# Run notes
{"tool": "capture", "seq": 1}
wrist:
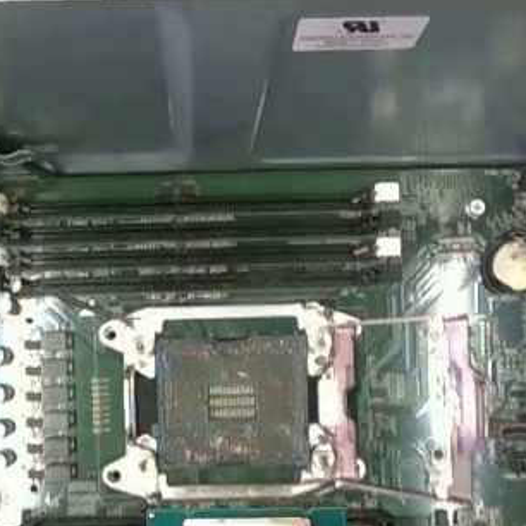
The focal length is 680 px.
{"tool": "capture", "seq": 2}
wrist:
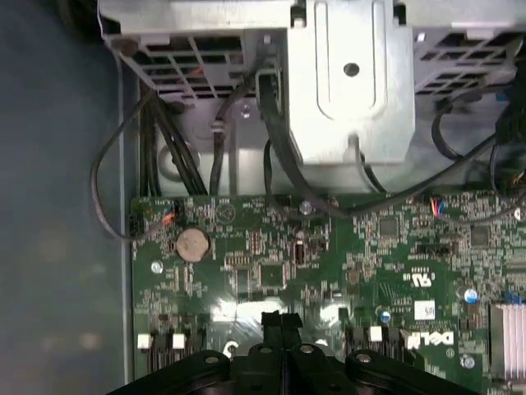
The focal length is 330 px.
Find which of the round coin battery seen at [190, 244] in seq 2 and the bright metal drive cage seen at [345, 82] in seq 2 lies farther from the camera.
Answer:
The round coin battery is deeper.
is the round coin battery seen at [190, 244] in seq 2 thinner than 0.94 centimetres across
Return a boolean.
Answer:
false
